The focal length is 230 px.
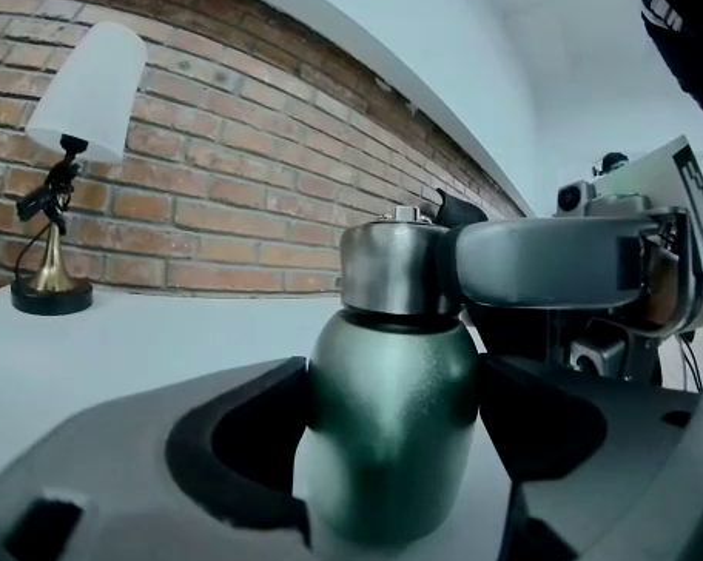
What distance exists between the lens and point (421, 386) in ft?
0.252

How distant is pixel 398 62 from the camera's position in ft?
1.530

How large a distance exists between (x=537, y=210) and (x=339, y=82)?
7.031ft

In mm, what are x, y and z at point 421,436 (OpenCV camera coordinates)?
(23, 59, 78)

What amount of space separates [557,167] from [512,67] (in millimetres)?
1183

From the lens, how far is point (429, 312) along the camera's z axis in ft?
0.265

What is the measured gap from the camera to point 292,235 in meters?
0.534

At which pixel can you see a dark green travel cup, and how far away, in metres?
(386,447), 0.079 metres

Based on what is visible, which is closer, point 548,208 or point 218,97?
point 218,97

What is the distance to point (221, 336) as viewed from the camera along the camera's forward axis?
1.058ft

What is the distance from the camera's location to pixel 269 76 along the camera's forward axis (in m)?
0.412

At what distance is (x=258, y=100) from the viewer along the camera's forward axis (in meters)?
0.417

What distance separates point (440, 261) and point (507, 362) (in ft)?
0.161

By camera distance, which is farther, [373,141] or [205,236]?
[373,141]

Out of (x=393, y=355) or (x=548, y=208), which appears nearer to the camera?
(x=393, y=355)

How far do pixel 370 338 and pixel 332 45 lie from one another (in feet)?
2.535

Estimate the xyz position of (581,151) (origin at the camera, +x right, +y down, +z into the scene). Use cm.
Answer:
(237.5, -129.7, 145.7)

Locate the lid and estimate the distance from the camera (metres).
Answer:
[396,267], 0.079 metres

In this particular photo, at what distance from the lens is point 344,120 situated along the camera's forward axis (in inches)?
21.83
